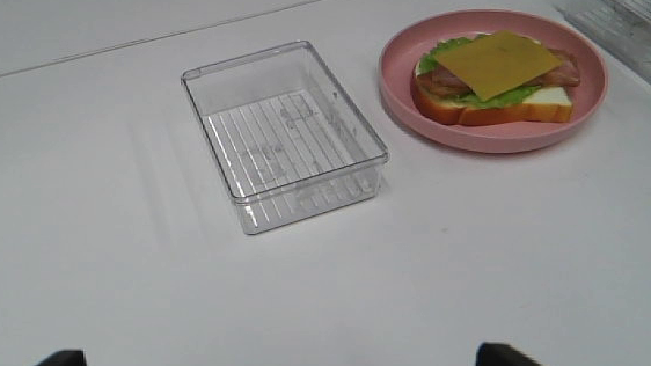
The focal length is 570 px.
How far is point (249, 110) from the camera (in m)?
0.58
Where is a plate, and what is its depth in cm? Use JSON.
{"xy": [401, 53], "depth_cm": 60.4}
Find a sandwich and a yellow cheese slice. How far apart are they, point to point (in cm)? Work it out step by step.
Sandwich: pixel (485, 79), depth ≈ 53.3 cm
Yellow cheese slice: pixel (504, 59), depth ≈ 55.0 cm
Difference across the image ≈ 3.3 cm
Depth difference = 55.0 - 53.3 = 1.7 cm
Total distance = sqrt(difference across the image^2 + depth difference^2) = sqrt(3.3^2 + 1.7^2) = 3.7 cm
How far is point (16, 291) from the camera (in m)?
0.45
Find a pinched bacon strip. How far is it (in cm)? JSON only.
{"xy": [441, 82], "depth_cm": 53.7}
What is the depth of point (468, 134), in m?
0.50
